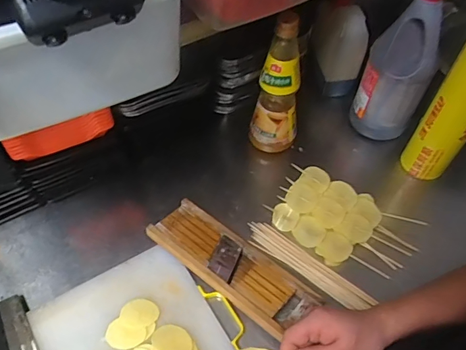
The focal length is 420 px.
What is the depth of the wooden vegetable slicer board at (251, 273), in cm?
70.4
